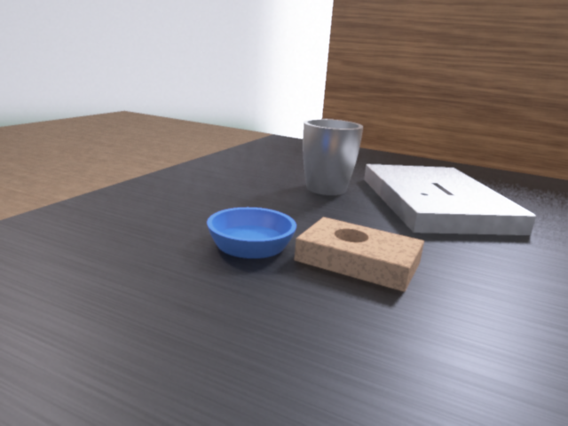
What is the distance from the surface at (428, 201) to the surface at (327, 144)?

Roughly 3.3 inches.

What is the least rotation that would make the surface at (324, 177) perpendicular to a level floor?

Roughly 11 deg.

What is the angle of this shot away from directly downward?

Roughly 69 deg.

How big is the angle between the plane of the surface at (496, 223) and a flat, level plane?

Roughly 90 deg.

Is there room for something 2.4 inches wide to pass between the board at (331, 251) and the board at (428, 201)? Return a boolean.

False

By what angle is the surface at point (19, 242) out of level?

Roughly 0 deg.

